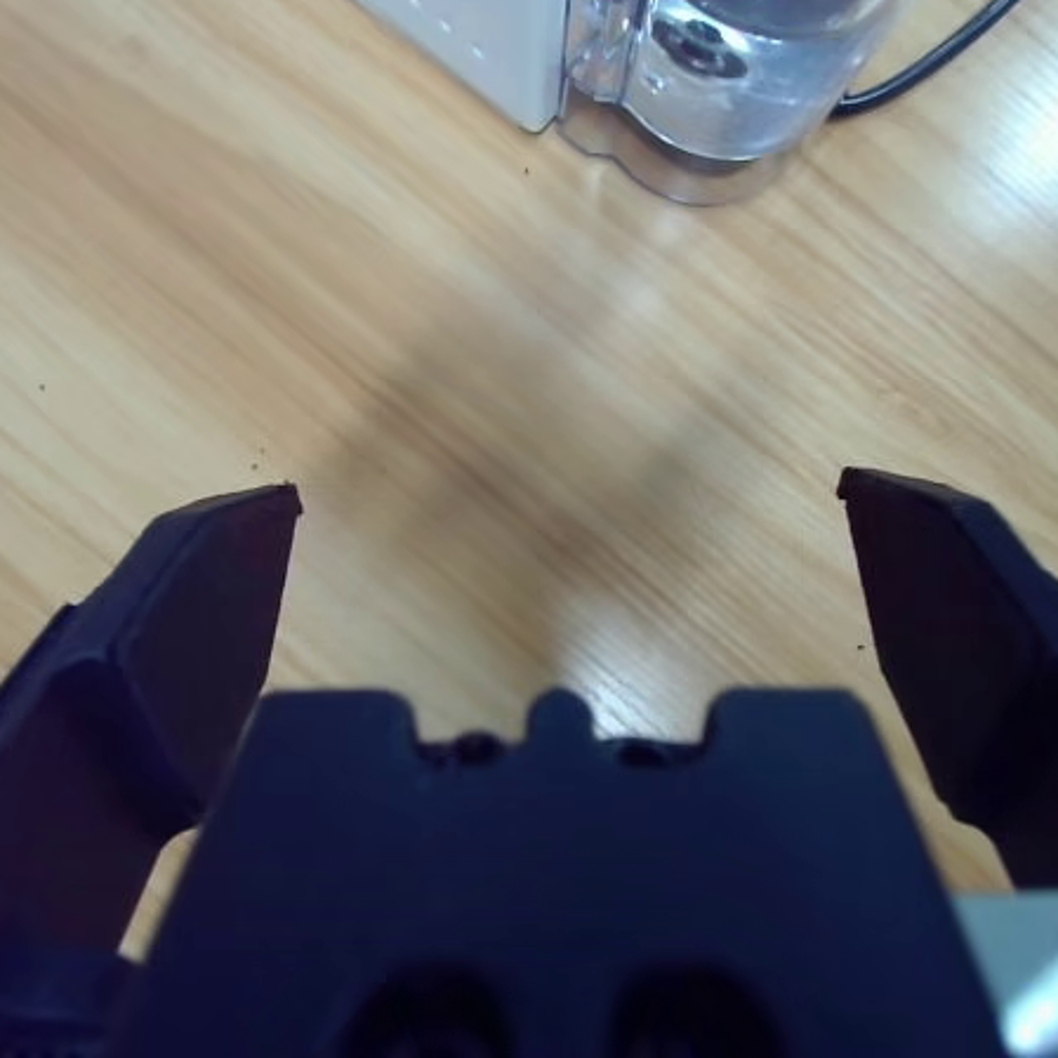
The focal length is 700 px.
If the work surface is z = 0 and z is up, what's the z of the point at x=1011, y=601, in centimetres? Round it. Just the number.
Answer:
14
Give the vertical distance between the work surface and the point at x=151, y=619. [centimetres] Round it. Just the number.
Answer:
13
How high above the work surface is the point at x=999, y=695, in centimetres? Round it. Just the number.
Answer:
14
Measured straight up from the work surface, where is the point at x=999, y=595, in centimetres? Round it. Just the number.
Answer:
13
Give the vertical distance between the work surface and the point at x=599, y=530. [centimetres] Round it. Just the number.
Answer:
0
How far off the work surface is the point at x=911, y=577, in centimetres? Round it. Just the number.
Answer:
12
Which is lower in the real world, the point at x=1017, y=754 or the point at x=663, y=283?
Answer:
point at x=663, y=283
